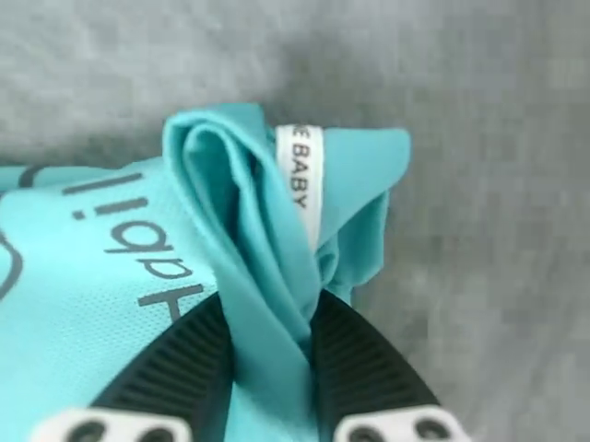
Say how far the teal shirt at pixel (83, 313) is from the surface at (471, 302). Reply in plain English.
The distance is about 11.9 cm.

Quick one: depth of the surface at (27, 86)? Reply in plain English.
11.2 cm, roughly.

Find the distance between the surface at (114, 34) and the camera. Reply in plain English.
Depth: 10.7 cm.

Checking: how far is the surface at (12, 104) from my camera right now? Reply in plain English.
I'd say 11.3 cm.

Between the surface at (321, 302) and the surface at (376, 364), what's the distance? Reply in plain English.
roughly 2.7 cm

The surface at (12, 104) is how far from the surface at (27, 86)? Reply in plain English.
It's about 0.7 cm.

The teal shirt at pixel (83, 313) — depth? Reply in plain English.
Roughly 12.2 cm from the viewpoint.

